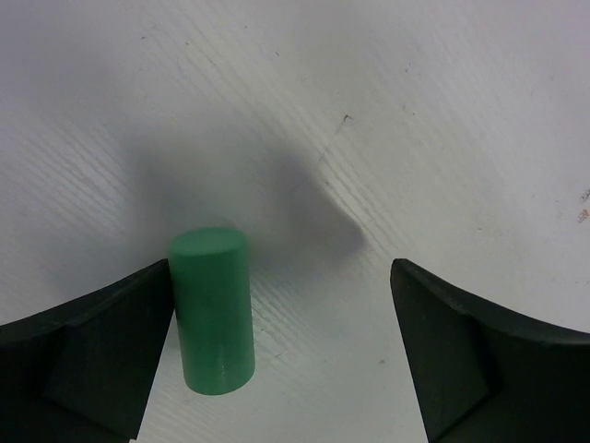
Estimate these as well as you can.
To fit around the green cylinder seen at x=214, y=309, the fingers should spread 28 millimetres.
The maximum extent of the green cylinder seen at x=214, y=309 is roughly 63 millimetres.
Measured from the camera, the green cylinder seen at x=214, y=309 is 129 millimetres away.
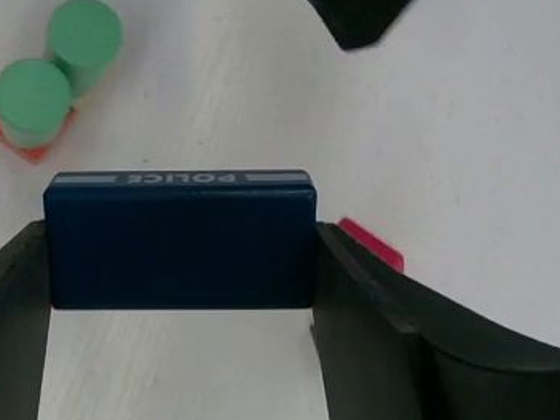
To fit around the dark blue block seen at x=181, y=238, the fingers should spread 30 millimetres.
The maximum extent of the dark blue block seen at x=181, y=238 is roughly 58 millimetres.
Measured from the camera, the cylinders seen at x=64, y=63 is 246 millimetres away.
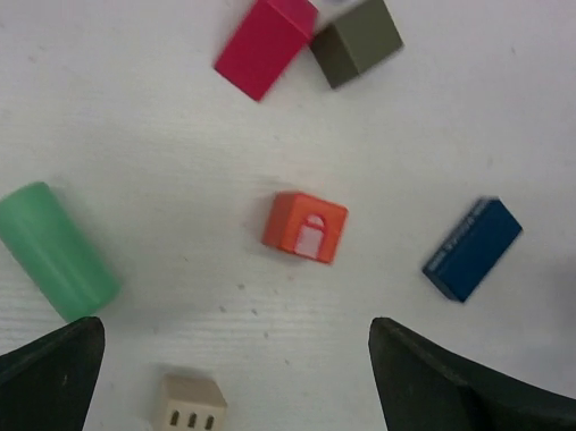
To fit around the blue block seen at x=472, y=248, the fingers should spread 32 millimetres.
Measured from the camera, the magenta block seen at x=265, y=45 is 204 millimetres away.
